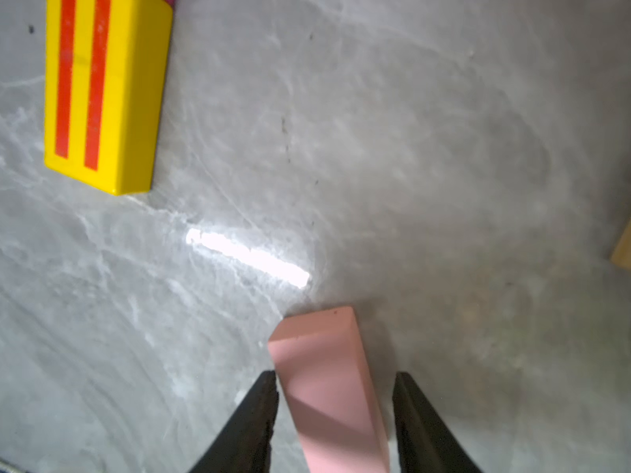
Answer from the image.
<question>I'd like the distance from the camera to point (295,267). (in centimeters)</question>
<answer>9.9</answer>
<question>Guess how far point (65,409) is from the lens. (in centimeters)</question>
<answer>14.5</answer>
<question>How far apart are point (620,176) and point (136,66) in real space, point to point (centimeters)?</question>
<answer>14.5</answer>
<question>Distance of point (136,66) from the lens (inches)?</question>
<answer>3.3</answer>
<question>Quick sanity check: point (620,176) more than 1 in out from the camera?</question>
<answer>yes</answer>
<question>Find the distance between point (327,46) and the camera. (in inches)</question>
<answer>3.2</answer>
